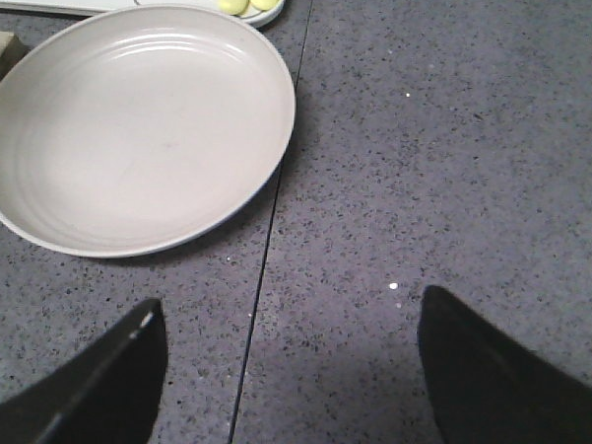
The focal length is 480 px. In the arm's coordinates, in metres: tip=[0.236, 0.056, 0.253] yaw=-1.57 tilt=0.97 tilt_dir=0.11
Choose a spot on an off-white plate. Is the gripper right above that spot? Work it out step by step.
Off-white plate: at (144, 123)
Where the gripper would land: (344, 424)
Offset right in the image ≈ -0.118 m
Offset up in the image ≈ 0.191 m
Image right, in the arm's axes = (cos(yaw), sin(yaw)) = (cos(-1.57), sin(-1.57)) = (0.001, -1.000)
Image up, in the arm's axes = (-sin(yaw), cos(yaw)) = (1.000, 0.001)
Move = offset right × image right + offset up × image up = -0.118 × (0.001, -1.000) + 0.191 × (1.000, 0.001) = (0.191, 0.118) m
Goal = tip + move = (0.236, 0.056) + (0.191, 0.118) = (0.427, 0.174) m
Length of the move = √(0.191² + 0.118²) = 0.225 m
Lined up (within 0.02 m)? 0.225 ≥ 0.02, so no
